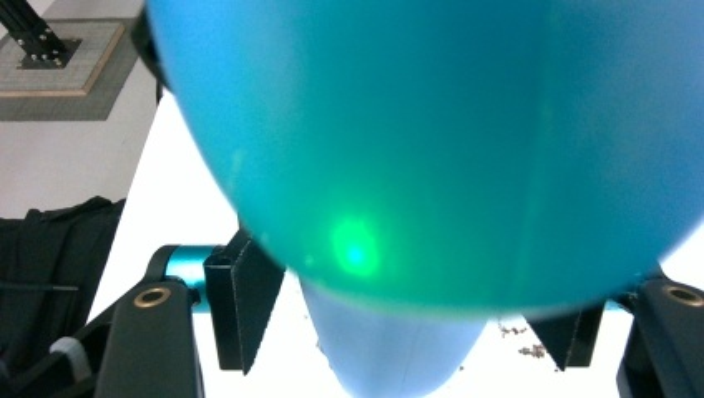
Is the surface at 120,203 more remote from the camera than the surface at 95,186? Write 1 for yes and 0 for no. -> 0
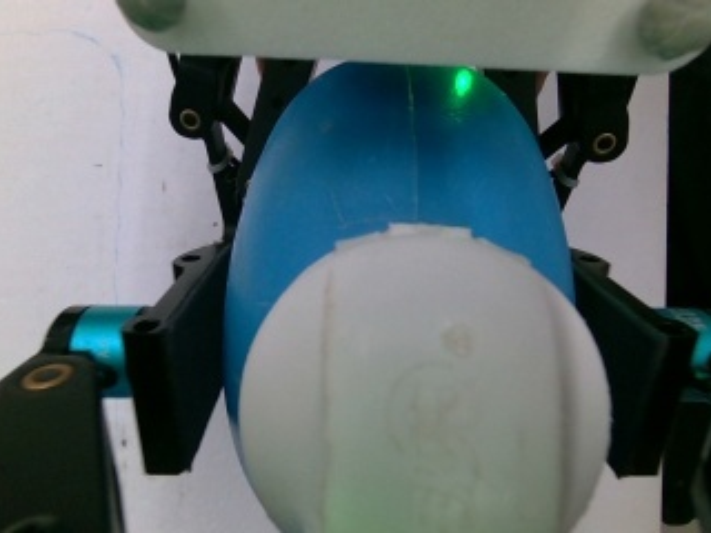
Is the surface at 369,41 more remote from the camera than the surface at 47,63? Write 1 for yes and 0 for no. -> 0
